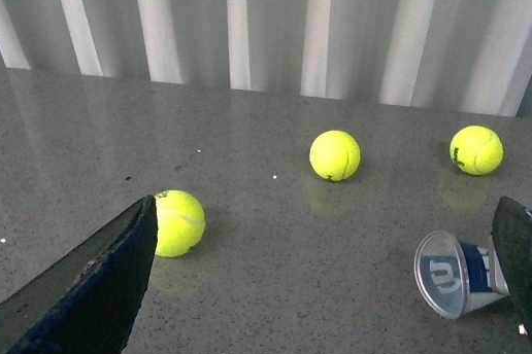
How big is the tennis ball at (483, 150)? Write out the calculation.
True span ≈ 6.7 cm
Edge pixels: (450, 150), (502, 150)
Apparent span = 502 - 450 = 52 px
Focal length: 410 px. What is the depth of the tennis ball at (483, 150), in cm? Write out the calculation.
Depth = focal length * true span / apparent span = 410 * 6.7 / 52 = 52.8 cm
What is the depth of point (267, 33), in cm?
71.0
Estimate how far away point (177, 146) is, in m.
0.61
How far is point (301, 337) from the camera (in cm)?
36.1
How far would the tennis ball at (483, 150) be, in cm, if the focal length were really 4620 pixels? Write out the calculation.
Depth = focal length * true span / apparent span = 4620 * 6.7 / 52 = 595.3 cm
